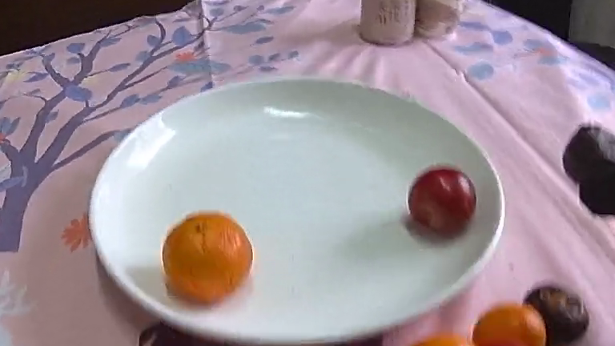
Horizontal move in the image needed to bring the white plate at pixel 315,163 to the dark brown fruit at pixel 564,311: right.
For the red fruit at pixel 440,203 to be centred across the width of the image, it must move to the left.
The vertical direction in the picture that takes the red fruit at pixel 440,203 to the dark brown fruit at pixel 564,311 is down.
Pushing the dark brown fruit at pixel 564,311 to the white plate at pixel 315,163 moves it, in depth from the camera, farther
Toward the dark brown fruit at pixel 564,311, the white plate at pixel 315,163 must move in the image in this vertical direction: down.
